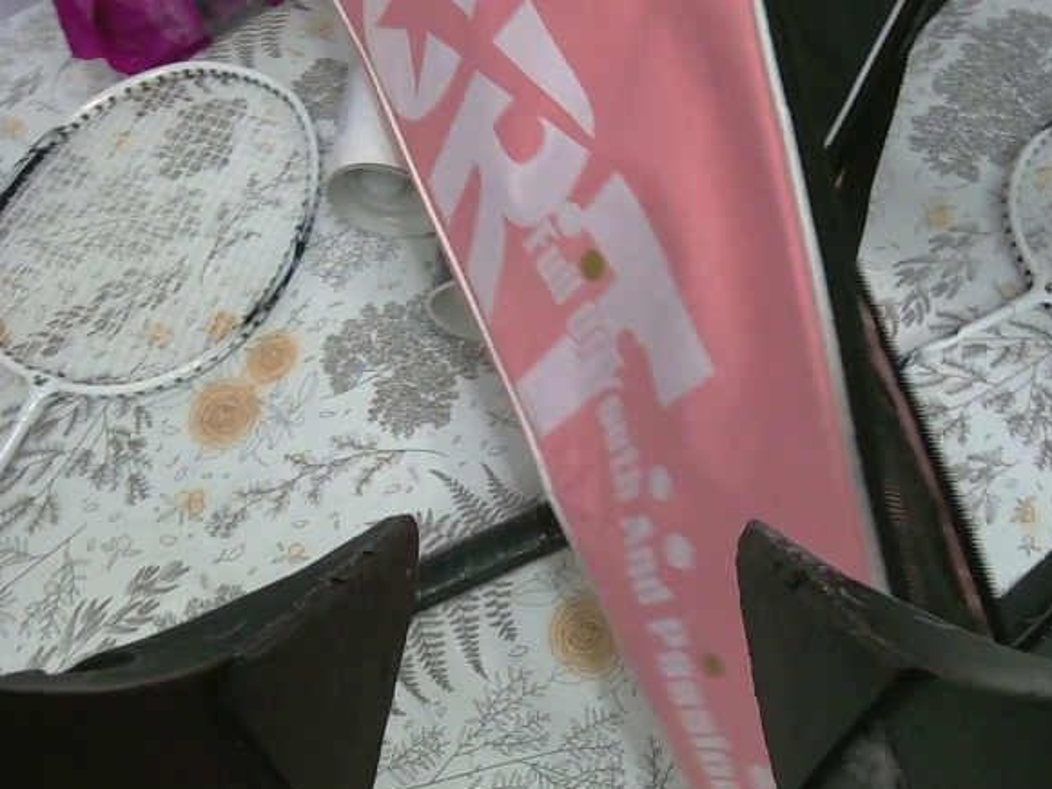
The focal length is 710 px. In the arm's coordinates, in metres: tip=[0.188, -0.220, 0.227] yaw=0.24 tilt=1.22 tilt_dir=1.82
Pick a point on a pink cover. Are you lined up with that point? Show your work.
Pink cover: at (603, 162)
Where the gripper would land if it went straight down: (588, 629)
Offset right in the picture ≈ 0.006 m
Offset up in the picture ≈ 0.139 m
Picture right, in the arm's axes = (cos(yaw), sin(yaw)) = (cos(0.24), sin(0.24)) = (0.971, 0.238)
Picture up, in the arm's axes = (-sin(yaw), cos(yaw)) = (-0.238, 0.971)
Move = offset right × picture right + offset up × picture up = 0.006 × (0.971, 0.238) + 0.139 × (-0.238, 0.971) = (-0.027, 0.136) m
New position = tip + move = (0.188, -0.220) + (-0.027, 0.136) = (0.161, -0.084) m
Distance to move = √((-0.027)² + 0.136²) = 0.139 m
Lined up (within 0.02 m)? 0.139 ≥ 0.02, so no
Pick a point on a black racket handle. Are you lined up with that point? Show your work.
Black racket handle: at (530, 535)
Where the gripper would land if it went straight down: (588, 629)
Offset right in the picture ≈ -0.030 m
Offset up in the picture ≈ 0.046 m
Picture right, in the arm's axes = (cos(yaw), sin(yaw)) = (cos(0.24), sin(0.24)) = (0.971, 0.238)
Picture up, in the arm's axes = (-sin(yaw), cos(yaw)) = (-0.238, 0.971)
Move = offset right × picture right + offset up × picture up = -0.030 × (0.971, 0.238) + 0.046 × (-0.238, 0.971) = (-0.040, 0.038) m
New position = tip + move = (0.188, -0.220) + (-0.040, 0.038) = (0.148, -0.182) m
Distance to move = √((-0.040)² + 0.038²) = 0.055 m
Lined up (within 0.02 m)? 0.055 ≥ 0.02, so no
